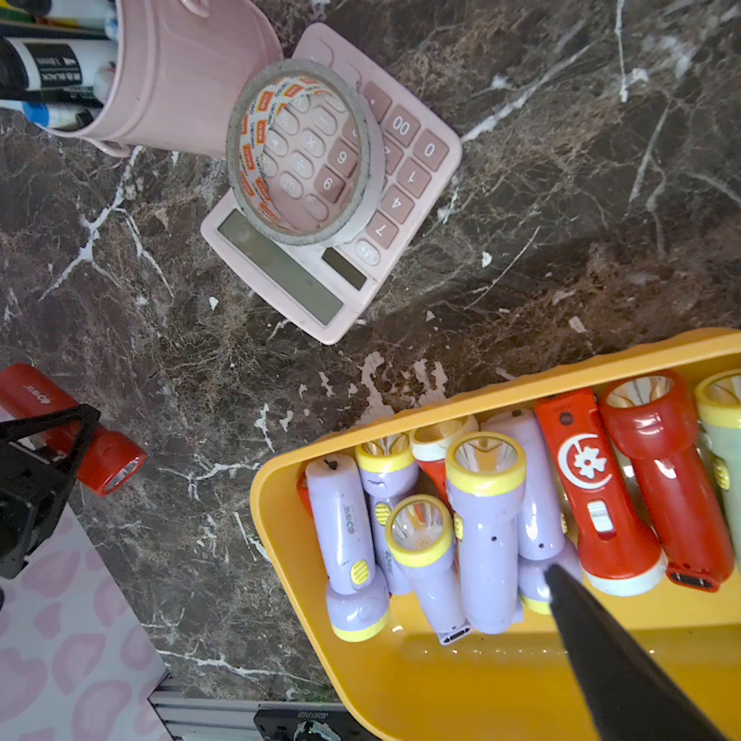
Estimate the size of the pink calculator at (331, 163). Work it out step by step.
Actual size ≈ 16.7 cm
Opposite edges: (246, 282), (392, 78)
Apparent size = √((392 - 246)² + (282 - 78)²) = 251 px
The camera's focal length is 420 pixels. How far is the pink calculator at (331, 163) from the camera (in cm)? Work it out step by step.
Distance from the camera = focal length · actual size / apparent size = 420 · 16.7 / 251 = 27.9 cm
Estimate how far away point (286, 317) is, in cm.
32.9
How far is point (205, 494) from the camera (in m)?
0.402
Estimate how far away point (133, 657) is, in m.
0.569
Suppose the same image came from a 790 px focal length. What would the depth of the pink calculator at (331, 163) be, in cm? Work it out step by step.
Distance from the camera = focal length · actual size / apparent size = 790 · 16.7 / 251 = 52.6 cm
